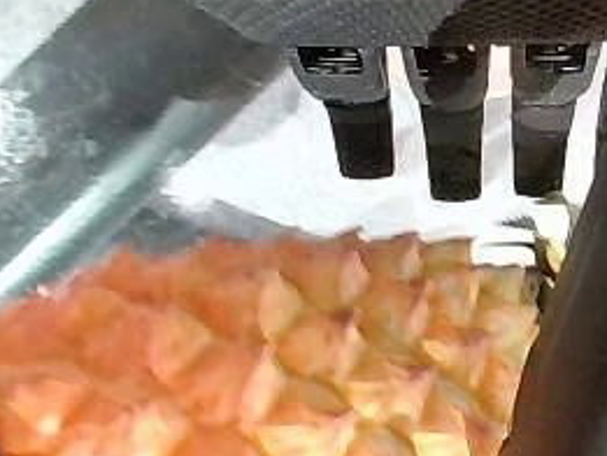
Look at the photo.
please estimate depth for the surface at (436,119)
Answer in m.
0.150 m
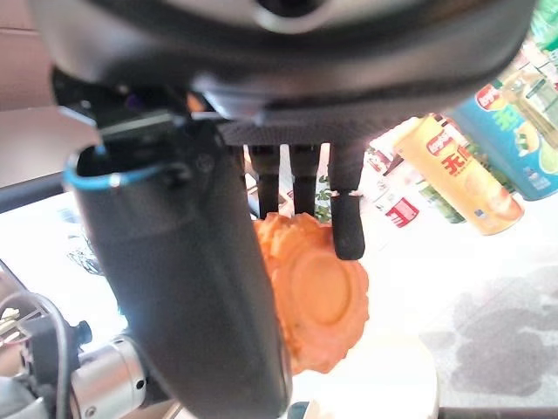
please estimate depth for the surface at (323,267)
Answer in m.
0.129 m
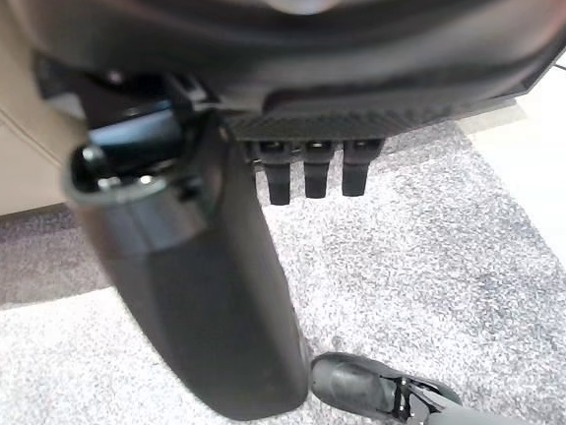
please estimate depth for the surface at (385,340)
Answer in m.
0.409 m
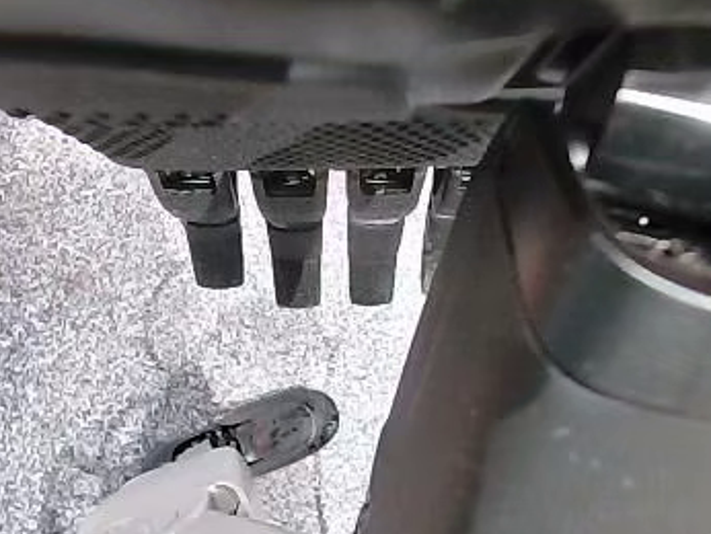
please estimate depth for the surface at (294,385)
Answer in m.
0.588 m
